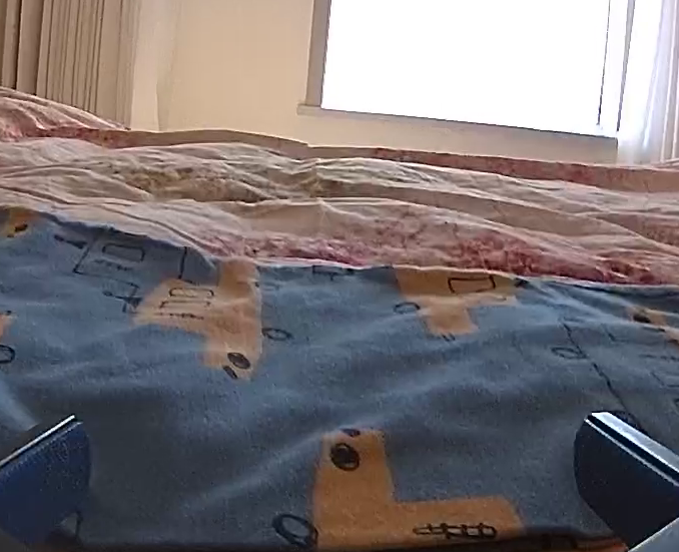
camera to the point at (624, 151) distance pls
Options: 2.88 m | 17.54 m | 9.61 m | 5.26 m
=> 2.88 m
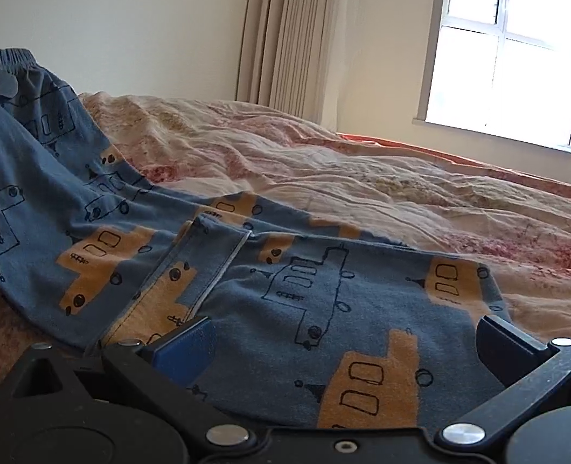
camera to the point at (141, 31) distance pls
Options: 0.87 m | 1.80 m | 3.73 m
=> 1.80 m
